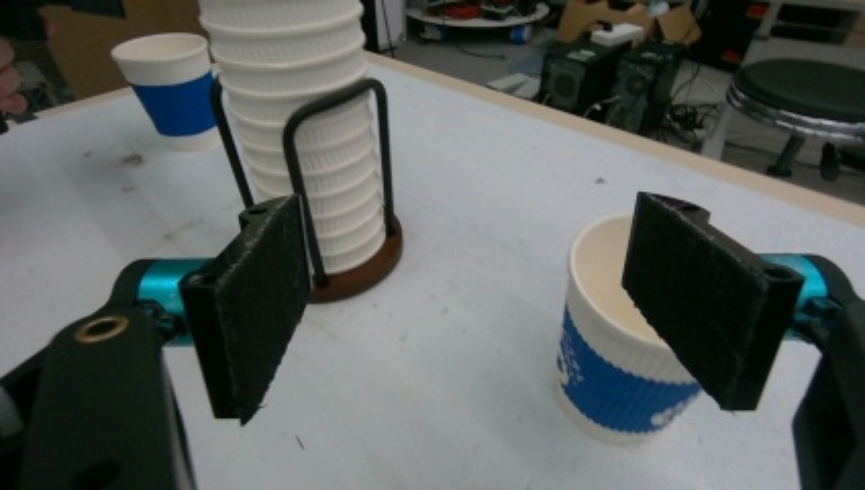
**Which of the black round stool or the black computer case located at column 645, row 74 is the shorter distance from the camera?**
black round stool

